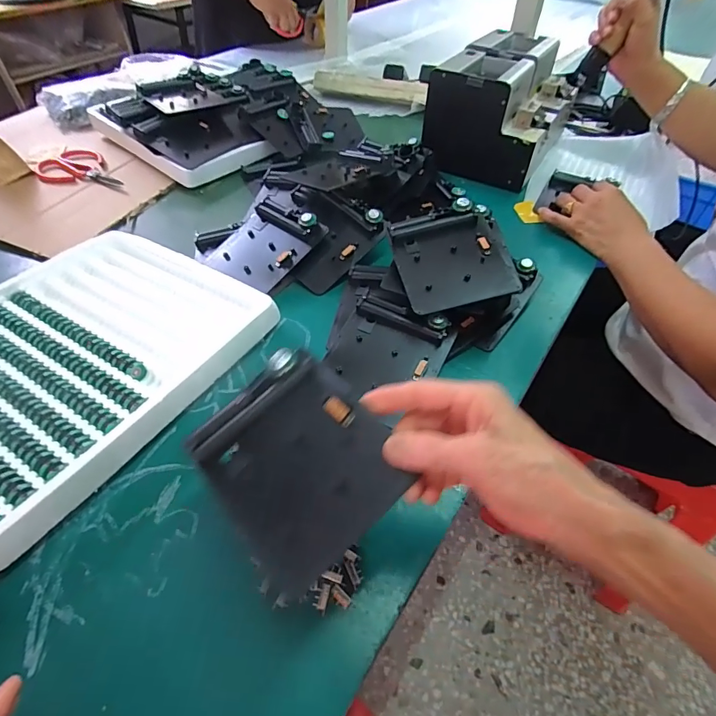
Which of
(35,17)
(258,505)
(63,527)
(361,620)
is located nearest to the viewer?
(258,505)

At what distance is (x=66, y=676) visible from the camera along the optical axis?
272mm

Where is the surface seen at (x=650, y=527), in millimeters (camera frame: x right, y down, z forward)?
(152, 88, 220)

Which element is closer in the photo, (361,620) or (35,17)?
(361,620)

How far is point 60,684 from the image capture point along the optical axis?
269mm

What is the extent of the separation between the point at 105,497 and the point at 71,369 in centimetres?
13.5

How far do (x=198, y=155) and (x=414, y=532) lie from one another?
2.163 ft

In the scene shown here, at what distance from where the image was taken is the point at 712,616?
0.724 ft

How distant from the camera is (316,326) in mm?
478

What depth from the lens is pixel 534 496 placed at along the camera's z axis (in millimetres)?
223

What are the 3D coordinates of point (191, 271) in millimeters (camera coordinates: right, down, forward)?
(-202, -105, 516)

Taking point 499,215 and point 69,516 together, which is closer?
point 69,516

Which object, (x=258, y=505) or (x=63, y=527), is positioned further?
(x=63, y=527)

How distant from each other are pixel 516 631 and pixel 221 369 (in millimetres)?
949

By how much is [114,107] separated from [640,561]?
0.926m

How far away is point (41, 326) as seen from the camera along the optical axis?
446mm

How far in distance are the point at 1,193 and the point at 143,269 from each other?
1.143 feet

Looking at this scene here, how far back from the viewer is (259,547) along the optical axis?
25.4cm

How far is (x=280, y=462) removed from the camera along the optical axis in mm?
277

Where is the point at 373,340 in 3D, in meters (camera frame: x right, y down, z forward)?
(0.016, -0.019, 0.446)

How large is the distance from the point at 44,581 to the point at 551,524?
1.139ft

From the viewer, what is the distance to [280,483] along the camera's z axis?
0.269 m

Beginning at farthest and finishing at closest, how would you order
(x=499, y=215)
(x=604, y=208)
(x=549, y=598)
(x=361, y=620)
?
(x=549, y=598) → (x=499, y=215) → (x=604, y=208) → (x=361, y=620)
